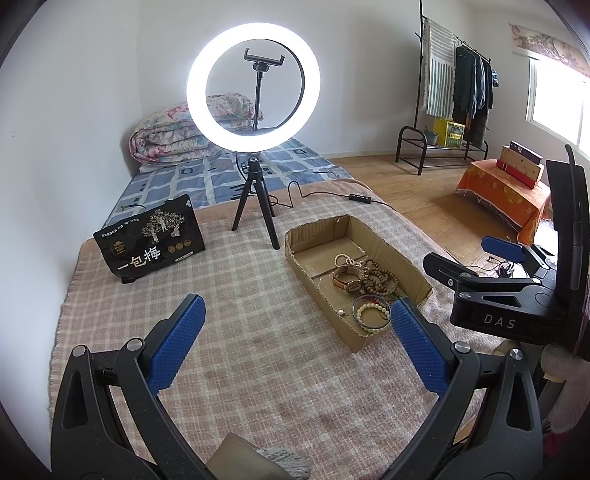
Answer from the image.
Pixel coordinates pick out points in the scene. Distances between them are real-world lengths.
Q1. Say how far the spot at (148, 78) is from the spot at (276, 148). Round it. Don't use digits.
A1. forty-three inches

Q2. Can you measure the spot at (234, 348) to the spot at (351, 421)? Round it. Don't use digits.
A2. eight inches

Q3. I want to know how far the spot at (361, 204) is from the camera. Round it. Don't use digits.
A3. twenty-six inches

